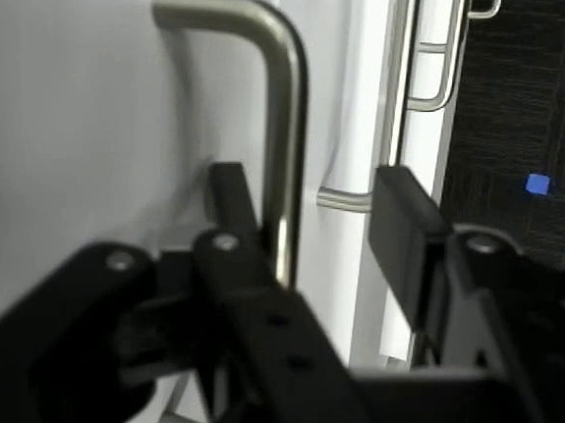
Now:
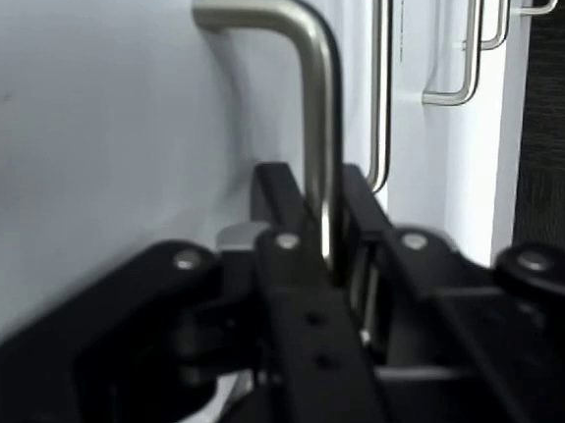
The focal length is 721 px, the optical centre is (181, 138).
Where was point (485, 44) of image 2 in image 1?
[442, 47]
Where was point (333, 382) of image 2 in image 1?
on the gripper
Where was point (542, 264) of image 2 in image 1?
on the gripper
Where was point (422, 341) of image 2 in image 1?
on the gripper
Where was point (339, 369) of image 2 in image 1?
on the gripper
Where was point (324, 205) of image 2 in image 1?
moved
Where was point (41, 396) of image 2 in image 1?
on the gripper
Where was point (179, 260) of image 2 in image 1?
on the gripper
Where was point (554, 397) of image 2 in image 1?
on the gripper
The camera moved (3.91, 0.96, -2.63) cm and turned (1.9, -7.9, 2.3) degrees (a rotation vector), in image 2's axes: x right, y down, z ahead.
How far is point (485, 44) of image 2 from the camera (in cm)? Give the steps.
Same point in image 1: (442, 47)
Lens distortion: small
With the camera's turn undone = (442, 47) rotated by (-1.9, 7.9, -2.3) degrees = (556, 53)
Disparity in x = 556 - 485 = 71 px
Pixels from centre = 556 - 181 = 375 px
Depth = (focal length × move right - pixels from centre × move ahead) / disparity = (721 × 3.91 - 375 × (-2.63)) / 71 = (2819.11 - (-986.25)) / 71 = 3805.36 / 71 = 53.6 cm
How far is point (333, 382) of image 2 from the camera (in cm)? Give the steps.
Same point in image 1: it moves with the camera, so can't triangulate
Estimated depth ≈ 8.5 cm
